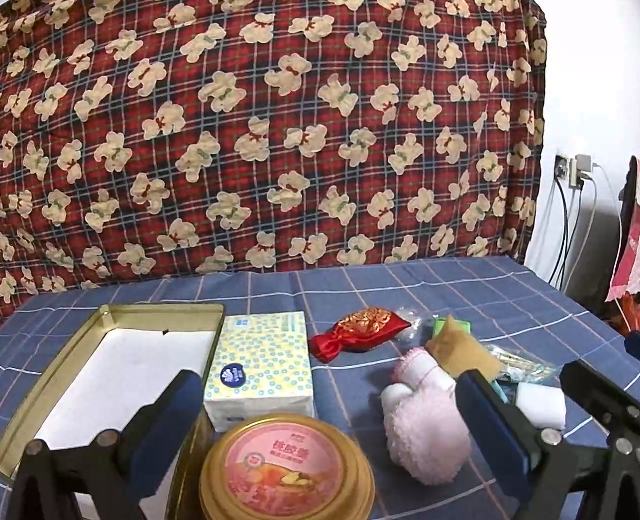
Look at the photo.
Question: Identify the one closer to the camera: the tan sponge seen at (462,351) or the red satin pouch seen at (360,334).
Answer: The tan sponge is in front.

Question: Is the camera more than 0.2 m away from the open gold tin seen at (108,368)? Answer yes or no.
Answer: yes

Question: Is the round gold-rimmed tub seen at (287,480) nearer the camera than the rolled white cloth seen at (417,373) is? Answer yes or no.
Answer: yes

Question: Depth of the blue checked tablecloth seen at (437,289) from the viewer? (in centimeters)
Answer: I'd say 51.2 cm.

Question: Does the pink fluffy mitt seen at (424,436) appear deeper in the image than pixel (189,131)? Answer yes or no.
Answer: no

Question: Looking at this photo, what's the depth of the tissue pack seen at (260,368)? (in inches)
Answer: Roughly 9.7 in.

